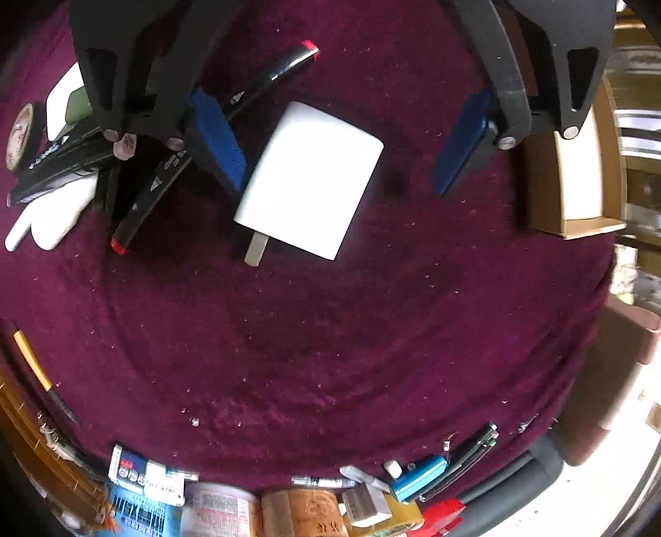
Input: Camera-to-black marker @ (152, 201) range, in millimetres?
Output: 91 mm.
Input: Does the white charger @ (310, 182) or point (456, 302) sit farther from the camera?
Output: Point (456, 302).
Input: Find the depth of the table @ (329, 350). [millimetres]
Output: 143 mm.
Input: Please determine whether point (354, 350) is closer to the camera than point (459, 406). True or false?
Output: True.
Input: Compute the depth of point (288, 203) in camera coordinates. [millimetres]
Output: 93 mm.
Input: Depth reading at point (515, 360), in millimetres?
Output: 196 mm.
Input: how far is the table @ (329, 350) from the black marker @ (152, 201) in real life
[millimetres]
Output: 125 mm.
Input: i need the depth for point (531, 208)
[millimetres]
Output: 151 mm.
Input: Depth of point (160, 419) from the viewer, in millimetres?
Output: 129 mm.
